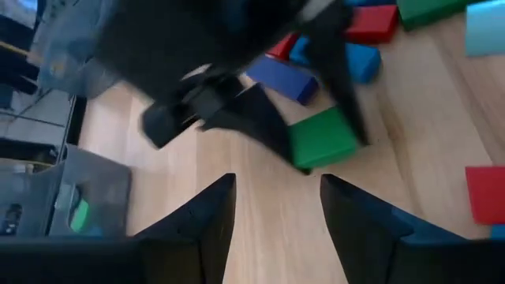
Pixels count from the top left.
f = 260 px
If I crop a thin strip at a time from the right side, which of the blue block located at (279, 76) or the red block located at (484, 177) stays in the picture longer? The blue block.
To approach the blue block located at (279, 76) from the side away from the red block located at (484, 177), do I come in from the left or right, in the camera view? Left.
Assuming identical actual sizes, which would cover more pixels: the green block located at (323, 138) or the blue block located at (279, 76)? The green block.
